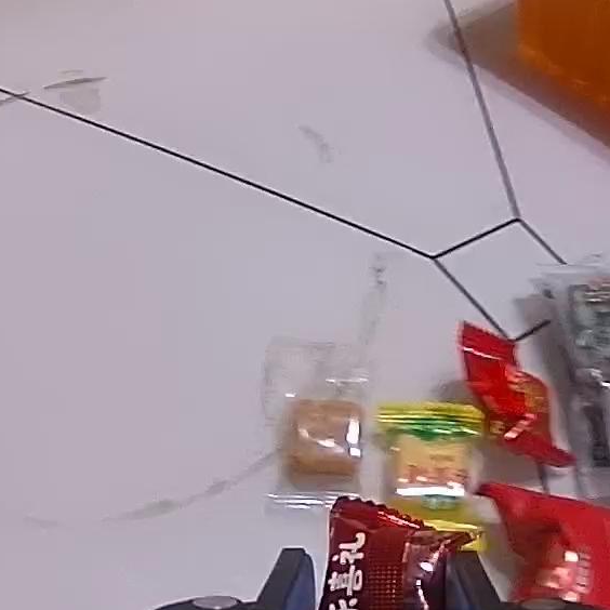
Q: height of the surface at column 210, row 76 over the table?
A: Measured up from the table, the surface at column 210, row 76 is at 0 millimetres.
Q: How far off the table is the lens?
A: The lens's height over the table is 220 millimetres.
